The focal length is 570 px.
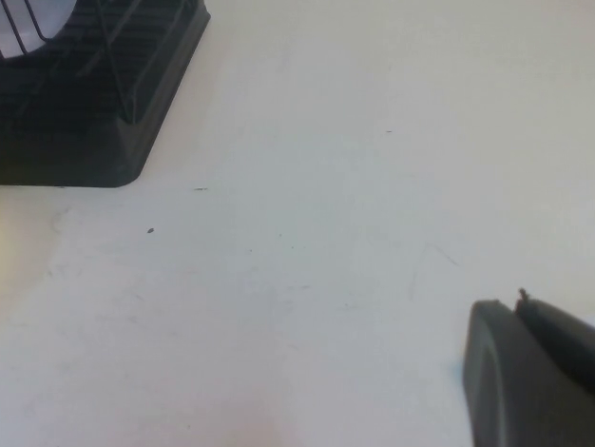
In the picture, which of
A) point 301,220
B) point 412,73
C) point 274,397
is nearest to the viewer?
point 274,397

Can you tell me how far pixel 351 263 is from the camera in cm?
31.4

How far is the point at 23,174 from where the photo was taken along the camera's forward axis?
1.232 feet

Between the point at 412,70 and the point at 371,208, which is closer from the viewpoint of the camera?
the point at 371,208

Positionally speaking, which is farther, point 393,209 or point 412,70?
point 412,70

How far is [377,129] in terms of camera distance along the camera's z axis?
422 millimetres

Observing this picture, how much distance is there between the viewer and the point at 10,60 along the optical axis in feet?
1.426

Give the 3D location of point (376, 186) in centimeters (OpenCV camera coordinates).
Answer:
(5.1, -2.3, 36.8)

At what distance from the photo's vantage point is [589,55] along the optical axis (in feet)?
1.666

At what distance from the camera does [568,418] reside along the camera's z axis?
7.2cm

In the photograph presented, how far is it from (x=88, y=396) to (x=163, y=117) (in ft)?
0.806

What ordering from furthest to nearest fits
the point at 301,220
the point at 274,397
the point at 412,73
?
the point at 412,73 > the point at 301,220 > the point at 274,397

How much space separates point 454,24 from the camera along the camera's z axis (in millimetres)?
570

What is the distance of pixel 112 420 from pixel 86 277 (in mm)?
94

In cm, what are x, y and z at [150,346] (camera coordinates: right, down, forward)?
(-7.0, 5.9, 27.4)

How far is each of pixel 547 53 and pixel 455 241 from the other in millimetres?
276

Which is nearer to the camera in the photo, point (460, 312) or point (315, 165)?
point (460, 312)

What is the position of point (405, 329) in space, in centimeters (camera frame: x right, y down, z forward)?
(5.2, 5.1, 27.9)

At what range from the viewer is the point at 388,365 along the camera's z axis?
263mm

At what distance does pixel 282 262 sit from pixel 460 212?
11.3 centimetres

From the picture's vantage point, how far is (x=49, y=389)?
257 mm

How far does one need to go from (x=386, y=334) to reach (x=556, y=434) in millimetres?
211

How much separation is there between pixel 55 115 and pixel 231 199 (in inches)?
5.02
